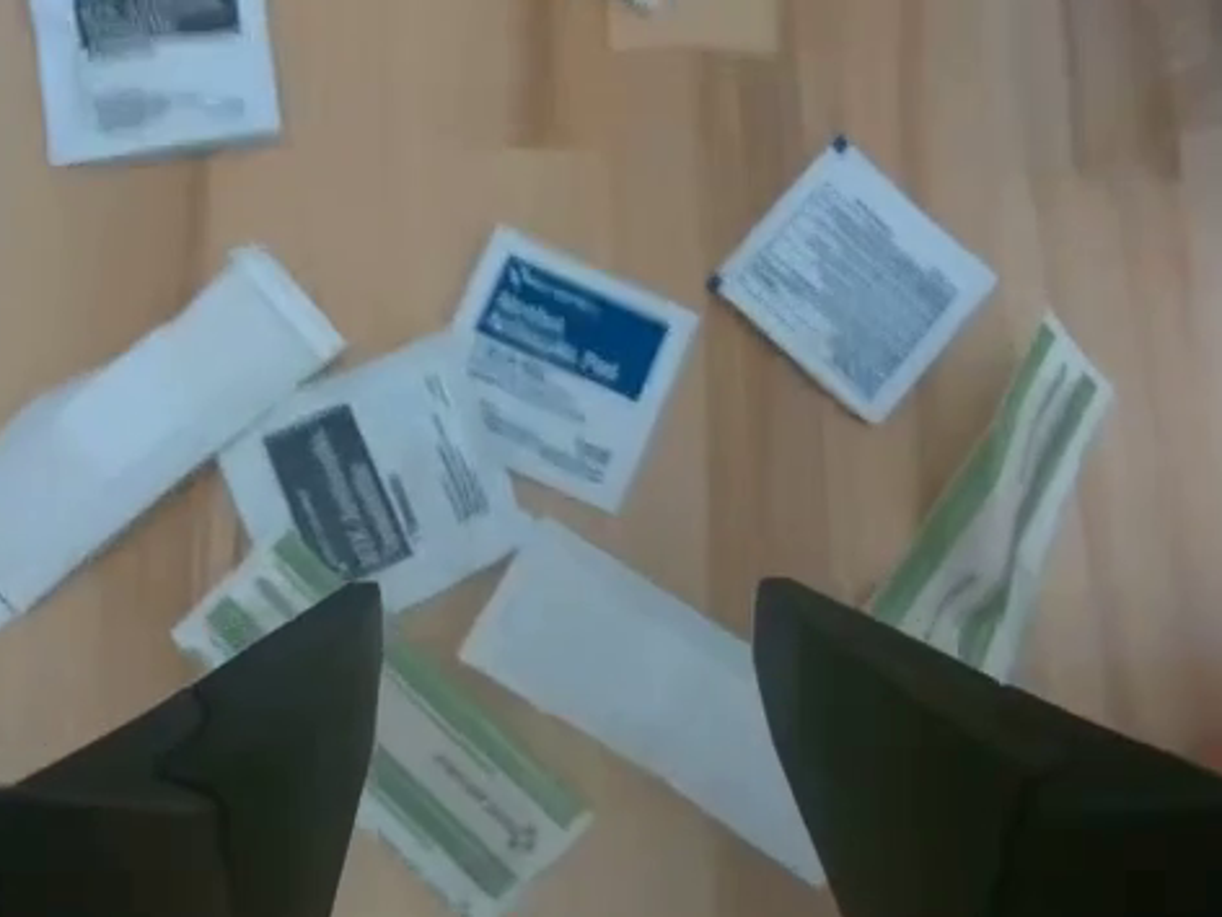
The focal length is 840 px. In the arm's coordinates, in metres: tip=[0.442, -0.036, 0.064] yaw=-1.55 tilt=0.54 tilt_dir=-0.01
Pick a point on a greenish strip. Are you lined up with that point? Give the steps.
Greenish strip: pixel (436, 695)
Spot straight below the gripper: (538, 617)
Error right in the picture ≈ -0.021 m
Error up in the picture ≈ -0.016 m
Picture right, in the arm's axes = (cos(yaw), sin(yaw)) = (cos(-1.55), sin(-1.55)) = (0.021, -1.000)
Picture up, in the arm's axes = (-sin(yaw), cos(yaw)) = (1.000, 0.021)
Move = error right × picture right + error up × picture up = -0.021 × (0.021, -1.000) + (-0.016) × (1.000, 0.021) = (-0.016, 0.021) m
Goal = tip + move = (0.442, -0.036) + (-0.016, 0.021) = (0.426, -0.015) m
Distance to move = √((-0.016)² + 0.021²) = 0.026 m
Lined up (within 0.02 m)? 0.026 ≥ 0.02, so no
